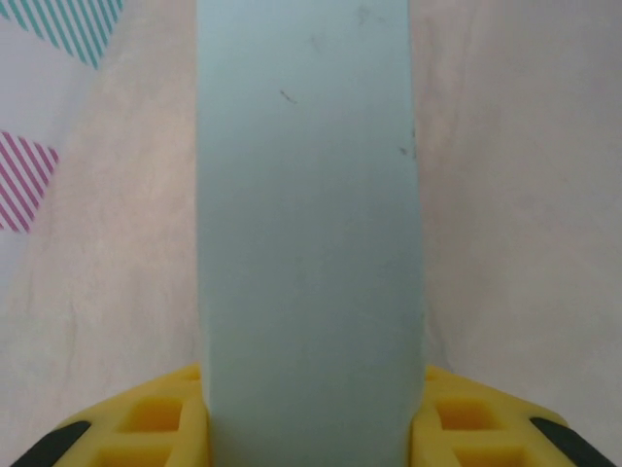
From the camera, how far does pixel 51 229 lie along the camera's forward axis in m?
0.343

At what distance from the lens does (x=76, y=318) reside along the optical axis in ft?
0.966

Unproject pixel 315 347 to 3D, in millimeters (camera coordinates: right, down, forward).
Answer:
(2, 19, 64)

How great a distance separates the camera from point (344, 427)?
63 millimetres

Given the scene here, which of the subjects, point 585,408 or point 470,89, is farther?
point 470,89

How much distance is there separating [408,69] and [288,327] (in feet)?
0.160

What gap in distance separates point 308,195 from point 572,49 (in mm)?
152

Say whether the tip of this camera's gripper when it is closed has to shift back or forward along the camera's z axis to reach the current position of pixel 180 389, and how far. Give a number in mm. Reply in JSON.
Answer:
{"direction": "back", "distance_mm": 19}

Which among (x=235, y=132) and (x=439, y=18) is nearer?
(x=235, y=132)

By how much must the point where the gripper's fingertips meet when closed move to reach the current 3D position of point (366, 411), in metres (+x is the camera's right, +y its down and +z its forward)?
(0.009, -0.006, -0.030)

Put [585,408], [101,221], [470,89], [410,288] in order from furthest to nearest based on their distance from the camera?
[101,221]
[470,89]
[585,408]
[410,288]

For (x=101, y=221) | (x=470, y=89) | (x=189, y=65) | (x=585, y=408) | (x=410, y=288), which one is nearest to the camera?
(x=410, y=288)

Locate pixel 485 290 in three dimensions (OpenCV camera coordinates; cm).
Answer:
(7.1, 2.2, 15.0)

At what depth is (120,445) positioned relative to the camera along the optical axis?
0.056m

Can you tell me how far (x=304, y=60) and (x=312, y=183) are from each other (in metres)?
0.022

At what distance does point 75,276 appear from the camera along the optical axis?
12.09 inches

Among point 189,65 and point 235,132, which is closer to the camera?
point 235,132

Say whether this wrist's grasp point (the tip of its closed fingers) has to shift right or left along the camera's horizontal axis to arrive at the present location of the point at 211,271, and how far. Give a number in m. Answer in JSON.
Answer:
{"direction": "left", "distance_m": 0.017}

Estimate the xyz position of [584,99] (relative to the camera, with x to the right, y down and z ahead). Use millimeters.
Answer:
(107, -52, 145)

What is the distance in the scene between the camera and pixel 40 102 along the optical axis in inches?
13.62

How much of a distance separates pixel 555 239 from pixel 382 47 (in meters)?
0.115

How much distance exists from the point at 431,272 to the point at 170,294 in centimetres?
16.3

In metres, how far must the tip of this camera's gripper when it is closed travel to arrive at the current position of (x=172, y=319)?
0.169

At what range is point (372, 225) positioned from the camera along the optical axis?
2.51 inches

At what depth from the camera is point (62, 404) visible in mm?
282

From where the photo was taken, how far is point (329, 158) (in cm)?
6.5

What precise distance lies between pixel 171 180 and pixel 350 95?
225 mm
